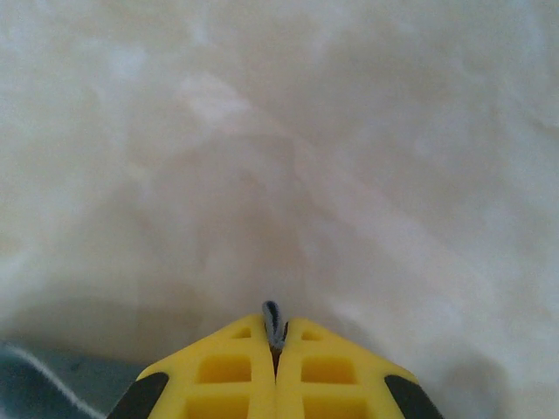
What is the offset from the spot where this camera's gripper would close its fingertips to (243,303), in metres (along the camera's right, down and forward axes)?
(-0.010, -0.007, 0.008)

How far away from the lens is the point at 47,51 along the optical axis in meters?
0.089

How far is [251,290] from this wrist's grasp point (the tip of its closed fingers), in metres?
0.016

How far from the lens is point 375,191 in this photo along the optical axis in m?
0.101

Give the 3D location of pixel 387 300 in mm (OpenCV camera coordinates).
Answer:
(35, 27, 105)

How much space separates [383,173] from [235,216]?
0.045 m

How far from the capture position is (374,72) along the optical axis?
9.7cm

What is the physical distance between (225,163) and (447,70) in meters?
0.070

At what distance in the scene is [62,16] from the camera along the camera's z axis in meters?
0.089

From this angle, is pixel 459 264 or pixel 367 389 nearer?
pixel 367 389

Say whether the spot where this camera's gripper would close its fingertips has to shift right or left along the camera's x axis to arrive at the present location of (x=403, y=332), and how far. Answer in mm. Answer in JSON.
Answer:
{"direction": "right", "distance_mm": 40}

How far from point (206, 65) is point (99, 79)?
0.029 m

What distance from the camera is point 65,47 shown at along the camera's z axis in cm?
9.0

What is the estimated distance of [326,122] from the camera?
0.320ft

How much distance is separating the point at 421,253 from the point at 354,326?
30 millimetres

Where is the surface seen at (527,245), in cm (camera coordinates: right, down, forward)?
(8.0, 1.1, 10.7)

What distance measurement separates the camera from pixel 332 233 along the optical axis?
10.1 centimetres

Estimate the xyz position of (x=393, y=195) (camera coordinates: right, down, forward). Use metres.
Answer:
(0.035, -0.005, 0.102)

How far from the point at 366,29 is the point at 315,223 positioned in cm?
5.6

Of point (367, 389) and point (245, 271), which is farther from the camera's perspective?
point (245, 271)

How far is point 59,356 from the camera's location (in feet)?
0.321

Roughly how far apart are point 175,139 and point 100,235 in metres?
0.034

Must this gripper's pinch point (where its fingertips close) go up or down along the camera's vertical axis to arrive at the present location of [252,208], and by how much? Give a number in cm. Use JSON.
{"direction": "up", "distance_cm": 3.5}

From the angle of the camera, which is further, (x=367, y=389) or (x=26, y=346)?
(x=26, y=346)

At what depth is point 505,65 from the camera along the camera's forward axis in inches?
3.94
